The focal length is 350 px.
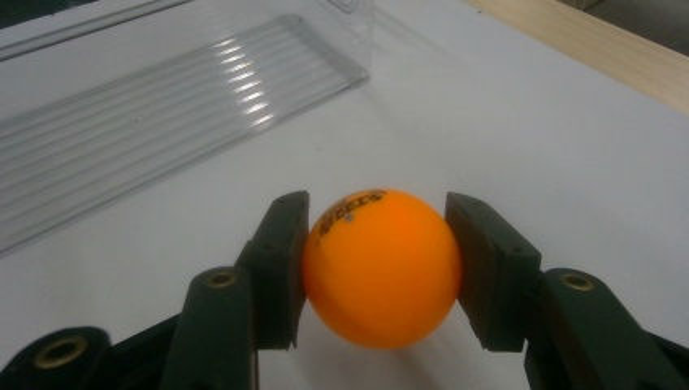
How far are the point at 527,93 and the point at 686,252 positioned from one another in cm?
10.7

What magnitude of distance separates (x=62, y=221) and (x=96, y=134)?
54mm

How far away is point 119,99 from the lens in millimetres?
202

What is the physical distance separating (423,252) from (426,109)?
0.142m

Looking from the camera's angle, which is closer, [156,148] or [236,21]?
[156,148]

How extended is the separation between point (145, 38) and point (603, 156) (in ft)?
0.925

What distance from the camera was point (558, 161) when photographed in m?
0.175

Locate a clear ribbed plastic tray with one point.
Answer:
(161,104)

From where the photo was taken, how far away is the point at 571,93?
203mm

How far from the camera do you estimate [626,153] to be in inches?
6.97

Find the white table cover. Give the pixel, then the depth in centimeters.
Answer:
(567,163), 17.4 centimeters

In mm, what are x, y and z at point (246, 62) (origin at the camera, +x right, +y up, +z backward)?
(-61, 83, -220)

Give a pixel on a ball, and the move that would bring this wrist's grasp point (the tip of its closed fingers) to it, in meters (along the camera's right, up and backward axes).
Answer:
[379, 268], offset (-0.002, -0.008, 0.043)

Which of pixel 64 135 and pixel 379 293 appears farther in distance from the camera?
pixel 64 135

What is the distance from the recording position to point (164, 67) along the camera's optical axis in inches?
8.60

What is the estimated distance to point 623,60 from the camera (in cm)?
24.6

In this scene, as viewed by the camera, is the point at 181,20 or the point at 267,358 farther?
the point at 181,20

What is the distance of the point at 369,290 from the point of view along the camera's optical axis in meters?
0.070

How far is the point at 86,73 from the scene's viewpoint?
0.703ft

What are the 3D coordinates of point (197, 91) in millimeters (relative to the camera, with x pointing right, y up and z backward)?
(-85, 60, -205)
